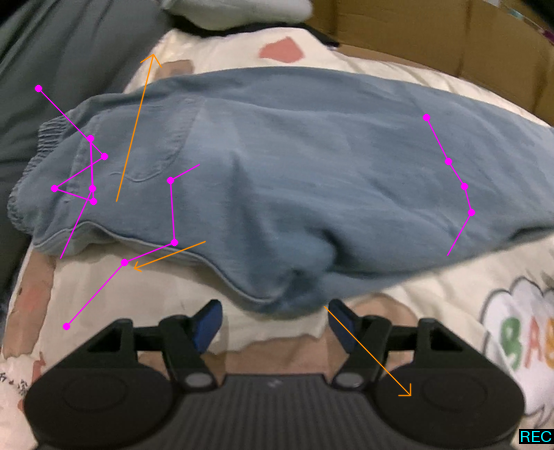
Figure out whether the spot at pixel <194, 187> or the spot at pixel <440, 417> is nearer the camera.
the spot at pixel <440, 417>
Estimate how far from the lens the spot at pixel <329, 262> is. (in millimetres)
about 179 mm
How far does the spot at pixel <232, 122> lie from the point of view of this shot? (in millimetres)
about 261 mm
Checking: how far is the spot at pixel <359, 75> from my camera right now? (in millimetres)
about 294 mm
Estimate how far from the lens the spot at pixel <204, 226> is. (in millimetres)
about 176 mm
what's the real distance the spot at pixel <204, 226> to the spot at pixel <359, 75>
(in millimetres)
about 306 mm
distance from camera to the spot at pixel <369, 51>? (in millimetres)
about 428 mm
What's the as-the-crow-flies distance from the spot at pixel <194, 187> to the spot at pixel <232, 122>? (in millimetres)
about 111 mm
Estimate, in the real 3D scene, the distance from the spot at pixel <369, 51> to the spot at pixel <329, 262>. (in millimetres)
about 532 mm
